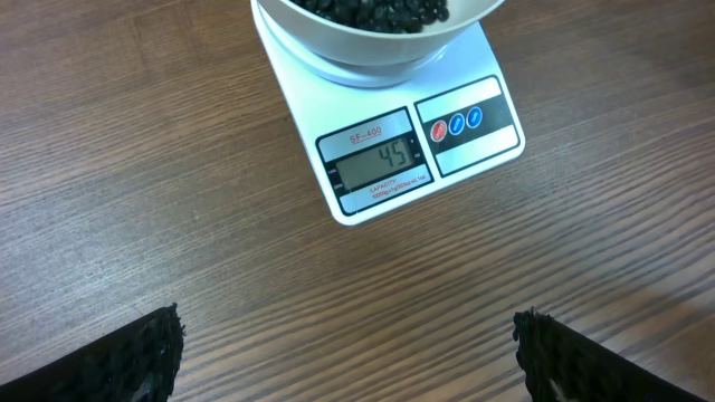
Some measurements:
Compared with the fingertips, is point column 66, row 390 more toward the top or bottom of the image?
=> bottom
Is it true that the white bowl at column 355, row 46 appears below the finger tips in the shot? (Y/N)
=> N
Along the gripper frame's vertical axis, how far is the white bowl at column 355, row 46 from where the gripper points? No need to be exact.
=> up by 6 centimetres
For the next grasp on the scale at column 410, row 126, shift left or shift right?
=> right
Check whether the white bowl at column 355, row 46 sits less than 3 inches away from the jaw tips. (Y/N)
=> N
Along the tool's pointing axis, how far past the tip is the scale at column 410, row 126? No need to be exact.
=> 17 centimetres
